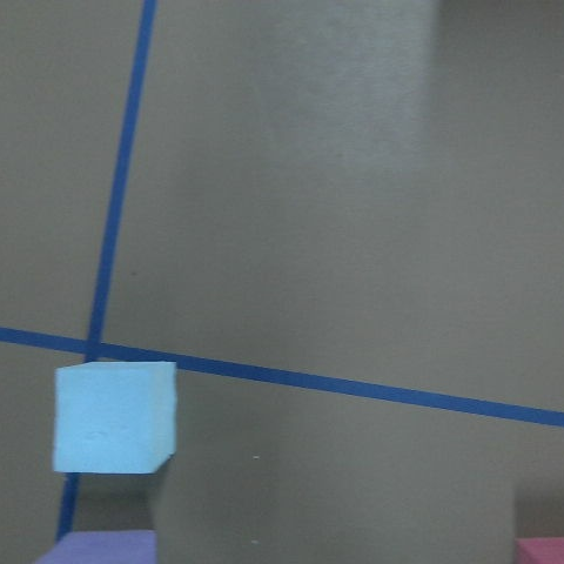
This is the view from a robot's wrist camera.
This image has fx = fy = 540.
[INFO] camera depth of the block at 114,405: 348 mm
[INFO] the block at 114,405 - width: 77 mm
